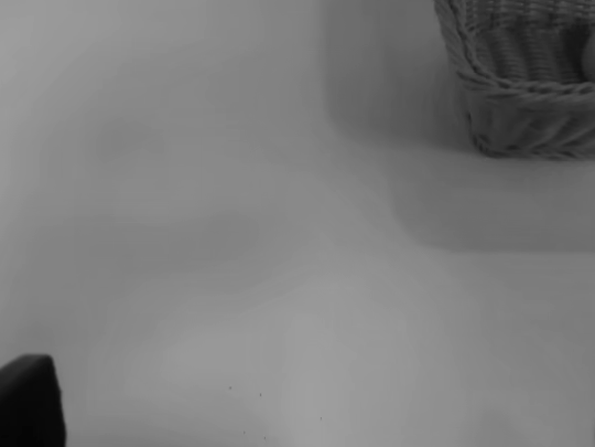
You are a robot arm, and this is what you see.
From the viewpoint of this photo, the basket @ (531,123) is 37 cm away.
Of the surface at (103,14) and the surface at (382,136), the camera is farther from the surface at (103,14).
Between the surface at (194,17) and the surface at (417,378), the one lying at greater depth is the surface at (194,17).
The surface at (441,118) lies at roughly 46 cm from the camera.
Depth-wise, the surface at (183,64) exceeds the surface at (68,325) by 13 cm.
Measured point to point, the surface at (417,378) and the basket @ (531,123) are 19 cm apart.
